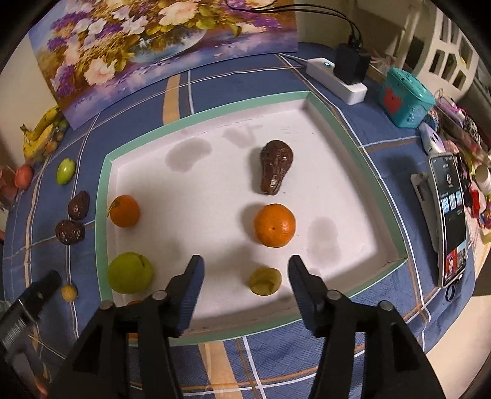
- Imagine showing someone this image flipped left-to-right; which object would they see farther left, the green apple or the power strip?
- The power strip.
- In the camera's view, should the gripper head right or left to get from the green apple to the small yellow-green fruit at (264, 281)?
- Right.
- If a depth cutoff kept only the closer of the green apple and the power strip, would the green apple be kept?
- Yes.
